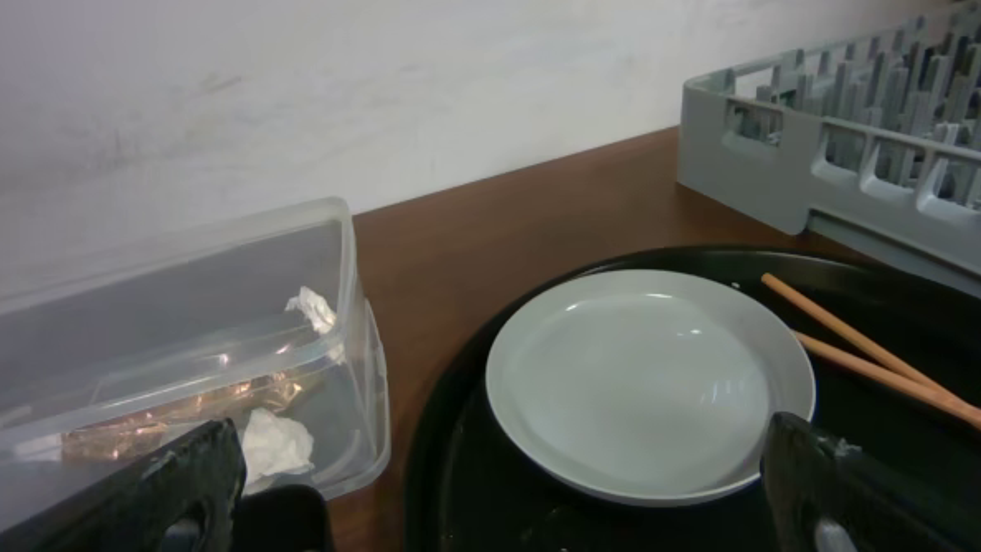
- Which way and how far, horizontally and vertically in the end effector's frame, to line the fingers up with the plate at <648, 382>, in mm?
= 88 right, then 145 down
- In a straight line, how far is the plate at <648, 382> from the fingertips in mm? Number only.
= 258
